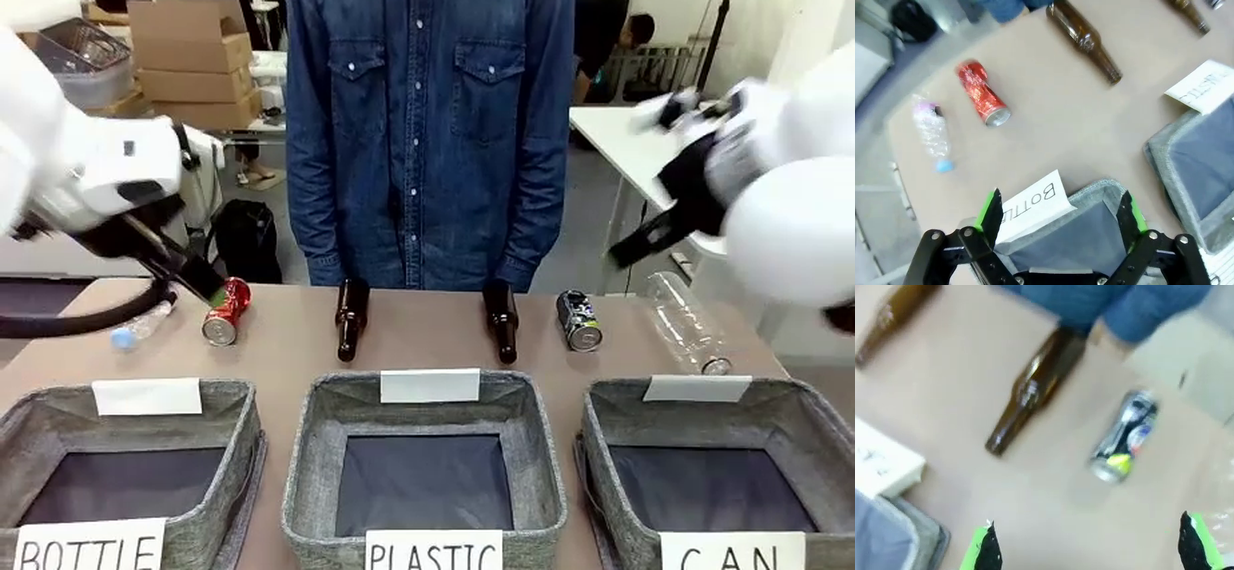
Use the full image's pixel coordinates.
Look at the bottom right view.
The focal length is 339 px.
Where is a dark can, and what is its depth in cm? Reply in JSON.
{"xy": [1124, 437], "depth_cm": 41.3}
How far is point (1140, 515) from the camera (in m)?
0.433
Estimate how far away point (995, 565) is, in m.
0.134
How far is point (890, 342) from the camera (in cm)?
45.4
